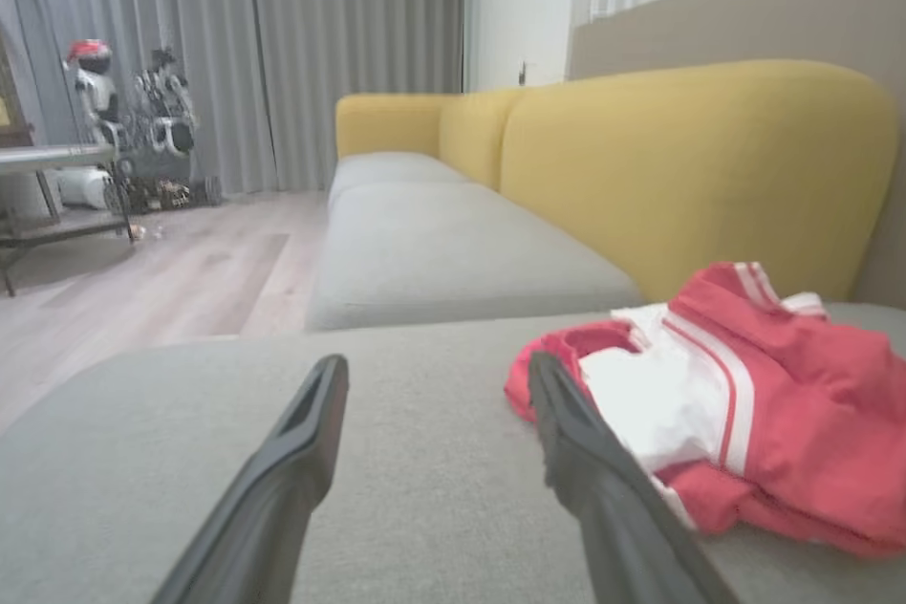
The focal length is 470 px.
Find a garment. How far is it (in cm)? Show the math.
Position in the image: (771, 413)
Edge pixels: (661, 305), (905, 548)
Size in the image = sqrt((905 - 661)^2 + (548 - 305)^2) = 344 px
Actual size: about 20.1 cm
Depth = focal length * actual size / size in the image = 470 * 20.1 / 344 = 27.5 cm
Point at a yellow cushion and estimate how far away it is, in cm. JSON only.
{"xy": [384, 121], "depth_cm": 274.7}
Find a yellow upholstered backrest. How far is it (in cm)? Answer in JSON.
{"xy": [695, 166], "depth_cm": 70.9}
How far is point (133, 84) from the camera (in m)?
3.142
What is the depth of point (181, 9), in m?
3.040
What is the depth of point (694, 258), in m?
0.733
